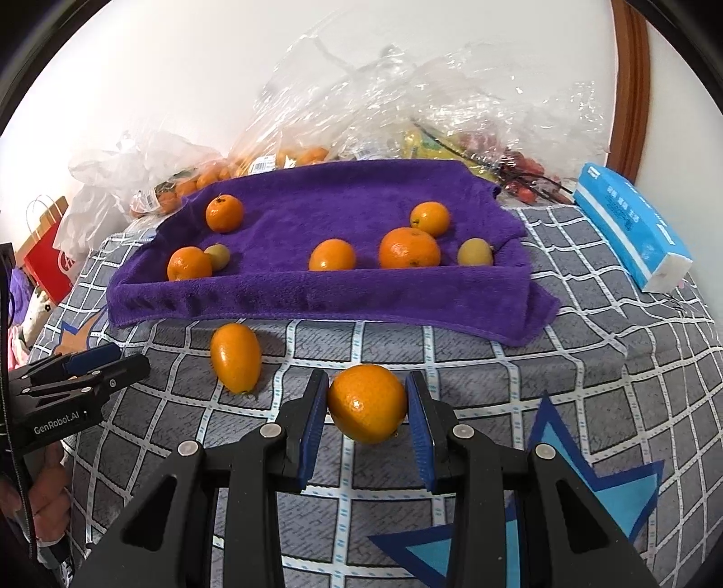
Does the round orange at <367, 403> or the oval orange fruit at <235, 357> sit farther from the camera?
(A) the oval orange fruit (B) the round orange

(A)

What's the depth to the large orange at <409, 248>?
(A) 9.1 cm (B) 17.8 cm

(B)

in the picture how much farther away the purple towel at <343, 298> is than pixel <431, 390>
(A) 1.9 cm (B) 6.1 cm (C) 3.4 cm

(C)

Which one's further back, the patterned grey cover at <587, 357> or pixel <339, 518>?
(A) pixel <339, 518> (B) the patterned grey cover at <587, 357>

(B)

